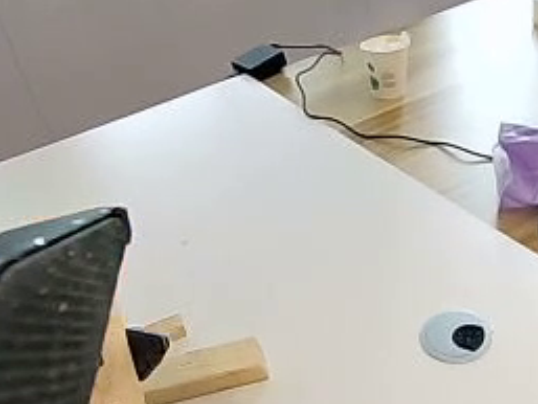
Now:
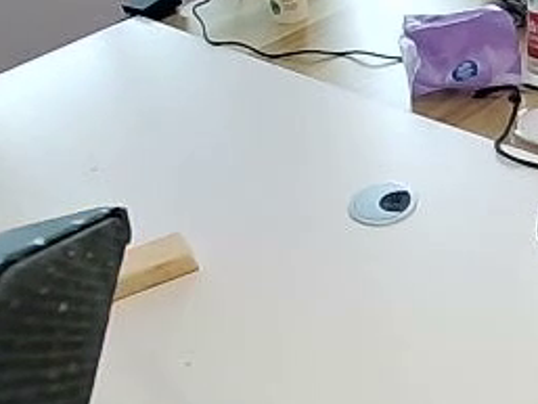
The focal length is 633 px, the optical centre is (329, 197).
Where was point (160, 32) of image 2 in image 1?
[262, 96]
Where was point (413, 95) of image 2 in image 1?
[500, 207]
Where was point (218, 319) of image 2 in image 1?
out of view
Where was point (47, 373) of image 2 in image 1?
on the gripper
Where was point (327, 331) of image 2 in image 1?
out of view
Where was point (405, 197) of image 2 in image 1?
[478, 333]
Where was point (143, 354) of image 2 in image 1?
out of view
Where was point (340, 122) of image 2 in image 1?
[423, 228]
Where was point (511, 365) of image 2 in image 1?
out of view
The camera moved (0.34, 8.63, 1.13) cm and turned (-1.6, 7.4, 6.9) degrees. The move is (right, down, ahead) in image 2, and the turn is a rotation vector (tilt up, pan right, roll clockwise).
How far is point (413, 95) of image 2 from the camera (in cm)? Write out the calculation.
In image 1: (500, 207)
Lens distortion: small
With the camera's turn undone = (500, 207) rotated by (1.6, -7.4, -6.9) degrees = (414, 174)
Disparity in y = 174 - 95 = 79 px
Pixels from centre = 174 - 197 = -23 px
Depth = (focal length * move down - pixels from centre * move ahead) / disparity = (633 * 8.63 - (-23) * 1.13) / 79 = (5462.79 - (-25.99)) / 79 = 5488.78 / 79 = 69.5 cm
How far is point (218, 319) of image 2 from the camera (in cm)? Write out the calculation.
In image 1: out of view, so can't triangulate
Estimated depth: about 46.9 cm
